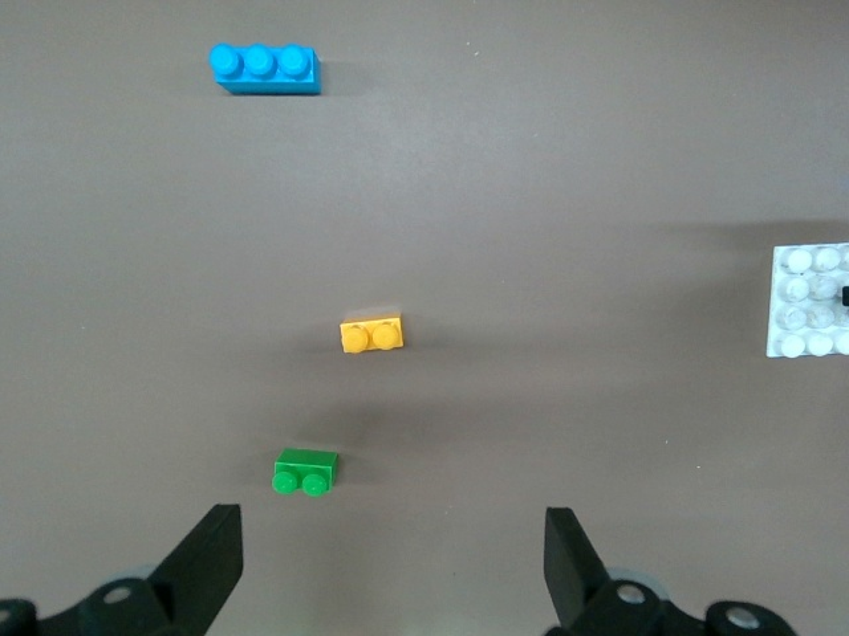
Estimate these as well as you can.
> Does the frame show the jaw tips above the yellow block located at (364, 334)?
no
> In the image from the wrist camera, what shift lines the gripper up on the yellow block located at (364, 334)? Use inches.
left 2.2 in; up 0.7 in
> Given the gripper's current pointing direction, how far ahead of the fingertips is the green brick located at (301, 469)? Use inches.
about 15.1 in
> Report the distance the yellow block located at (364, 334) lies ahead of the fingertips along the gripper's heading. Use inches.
about 14.5 in
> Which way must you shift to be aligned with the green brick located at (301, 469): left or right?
left
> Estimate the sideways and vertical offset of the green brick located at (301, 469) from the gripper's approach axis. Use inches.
left 5.1 in; down 5.2 in
